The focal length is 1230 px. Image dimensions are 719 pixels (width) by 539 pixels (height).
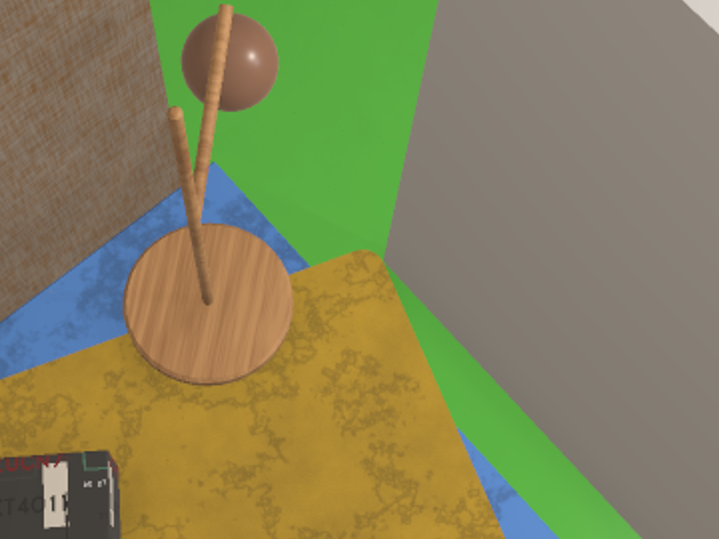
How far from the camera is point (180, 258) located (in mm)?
967

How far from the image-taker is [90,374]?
0.944 metres

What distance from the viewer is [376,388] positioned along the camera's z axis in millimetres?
953

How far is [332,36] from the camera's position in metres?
1.864

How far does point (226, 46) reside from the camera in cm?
79.9

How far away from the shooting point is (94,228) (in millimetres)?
1142

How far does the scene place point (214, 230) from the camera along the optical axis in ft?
3.205

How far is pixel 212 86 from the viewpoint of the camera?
798mm
